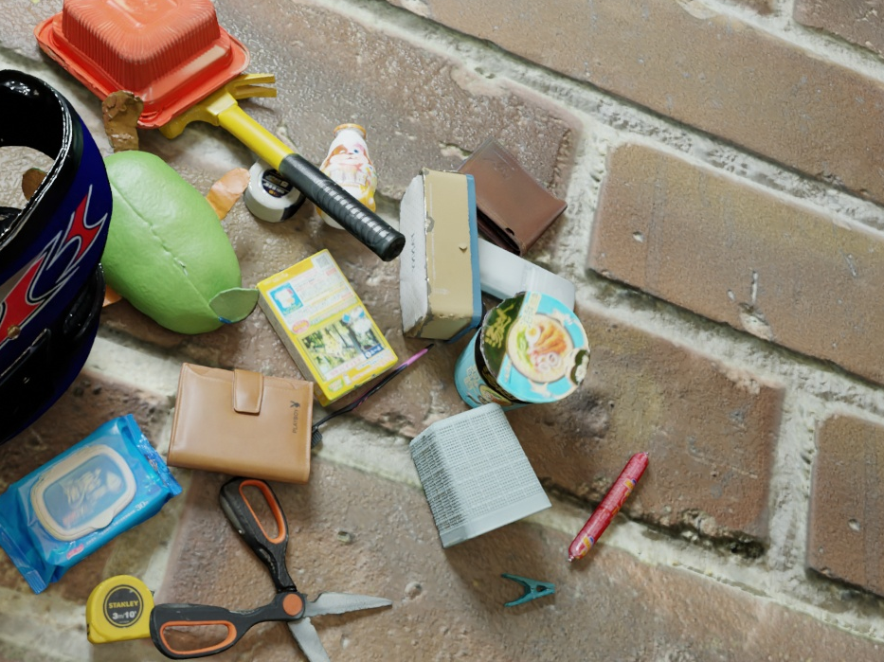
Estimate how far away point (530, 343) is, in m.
0.810
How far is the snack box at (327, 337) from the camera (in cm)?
88.1
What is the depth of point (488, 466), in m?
0.793
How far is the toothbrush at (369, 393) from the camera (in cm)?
87.8
